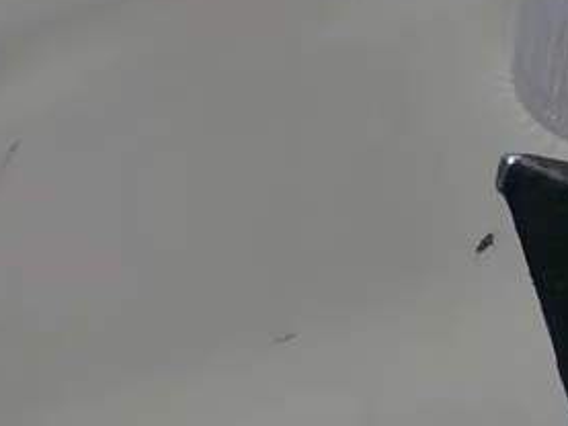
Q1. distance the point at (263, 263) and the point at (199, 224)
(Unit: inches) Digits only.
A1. 0.9

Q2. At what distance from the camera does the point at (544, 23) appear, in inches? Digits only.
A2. 9.3

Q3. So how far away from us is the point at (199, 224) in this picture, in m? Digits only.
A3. 0.242

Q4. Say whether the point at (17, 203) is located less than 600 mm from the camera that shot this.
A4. yes

